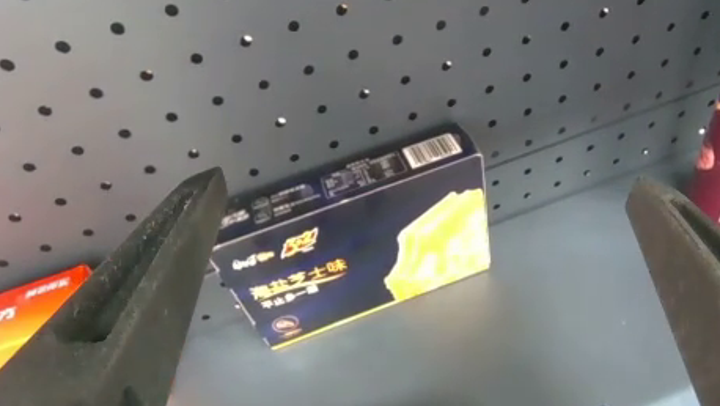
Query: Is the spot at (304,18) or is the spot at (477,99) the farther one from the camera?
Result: The spot at (477,99).
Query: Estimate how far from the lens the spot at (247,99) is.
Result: Roughly 299 millimetres.
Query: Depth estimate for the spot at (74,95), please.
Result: Roughly 273 millimetres.
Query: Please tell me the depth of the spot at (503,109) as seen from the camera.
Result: Roughly 347 millimetres.
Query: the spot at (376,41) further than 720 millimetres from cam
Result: No.
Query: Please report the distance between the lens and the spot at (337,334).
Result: Roughly 359 millimetres.
